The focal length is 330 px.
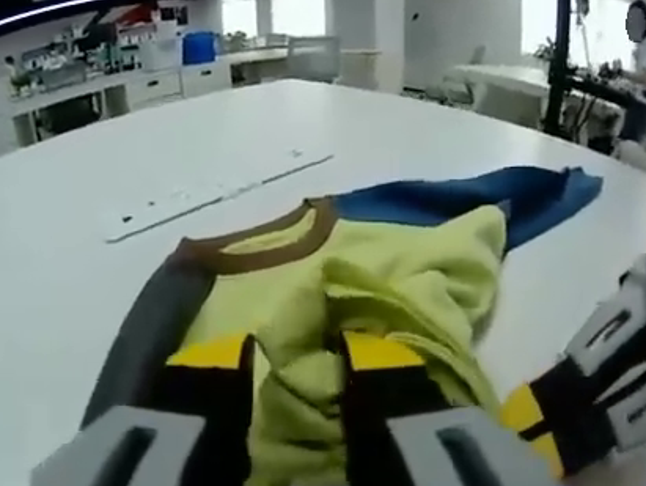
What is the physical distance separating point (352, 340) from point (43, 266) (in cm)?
29.1

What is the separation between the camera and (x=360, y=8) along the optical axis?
354.0 centimetres

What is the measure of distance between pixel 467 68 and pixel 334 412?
2439 mm

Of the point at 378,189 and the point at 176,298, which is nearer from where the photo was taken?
the point at 176,298

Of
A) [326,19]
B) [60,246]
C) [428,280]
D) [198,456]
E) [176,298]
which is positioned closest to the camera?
[198,456]

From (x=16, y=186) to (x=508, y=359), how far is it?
666 millimetres

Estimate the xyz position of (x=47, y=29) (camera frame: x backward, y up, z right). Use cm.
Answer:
(-354.8, 380.0, -509.3)

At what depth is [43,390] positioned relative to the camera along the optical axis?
0.14 meters

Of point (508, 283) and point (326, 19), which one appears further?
point (326, 19)

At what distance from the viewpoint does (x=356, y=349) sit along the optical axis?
0.10m

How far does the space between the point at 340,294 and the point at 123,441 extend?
98 mm

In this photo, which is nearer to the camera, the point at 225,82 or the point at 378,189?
the point at 378,189

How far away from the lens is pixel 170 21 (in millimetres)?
1807

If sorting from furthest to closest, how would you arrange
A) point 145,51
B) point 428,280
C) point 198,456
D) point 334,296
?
point 145,51 > point 428,280 > point 334,296 > point 198,456

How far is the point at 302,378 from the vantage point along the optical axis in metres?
0.12

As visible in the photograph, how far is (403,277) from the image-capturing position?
0.598ft

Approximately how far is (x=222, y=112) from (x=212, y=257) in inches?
21.16

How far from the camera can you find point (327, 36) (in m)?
2.33

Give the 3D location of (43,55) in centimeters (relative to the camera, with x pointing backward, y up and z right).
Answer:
(-341.6, 301.2, -473.7)

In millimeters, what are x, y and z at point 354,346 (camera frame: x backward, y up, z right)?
(-104, -34, 11)

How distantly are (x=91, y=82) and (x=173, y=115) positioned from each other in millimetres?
1940

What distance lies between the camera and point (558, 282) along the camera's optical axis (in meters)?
0.22

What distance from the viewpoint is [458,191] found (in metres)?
0.30
